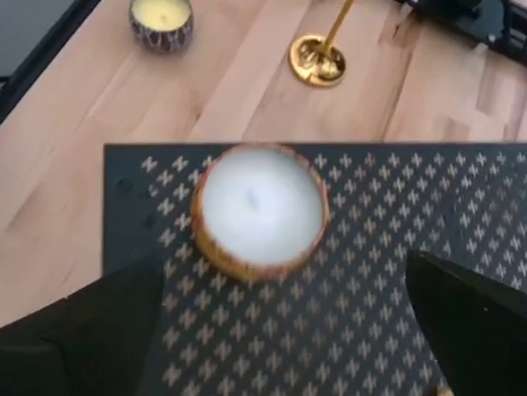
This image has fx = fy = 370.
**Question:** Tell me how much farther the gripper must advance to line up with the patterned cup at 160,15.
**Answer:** 29.6 centimetres

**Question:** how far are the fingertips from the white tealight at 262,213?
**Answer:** 5.5 centimetres

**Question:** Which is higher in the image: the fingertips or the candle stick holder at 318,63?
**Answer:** the candle stick holder at 318,63

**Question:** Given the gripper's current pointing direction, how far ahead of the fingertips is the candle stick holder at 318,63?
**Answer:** 33.0 centimetres

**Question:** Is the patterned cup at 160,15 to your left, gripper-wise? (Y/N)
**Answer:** Y

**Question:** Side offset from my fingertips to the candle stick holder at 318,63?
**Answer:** 5.9 centimetres right

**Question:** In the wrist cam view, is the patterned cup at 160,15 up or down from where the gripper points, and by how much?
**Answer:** 10.3 centimetres up

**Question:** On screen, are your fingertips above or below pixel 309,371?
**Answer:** above

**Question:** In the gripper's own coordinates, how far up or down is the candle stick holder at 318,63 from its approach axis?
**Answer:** 5.9 centimetres up

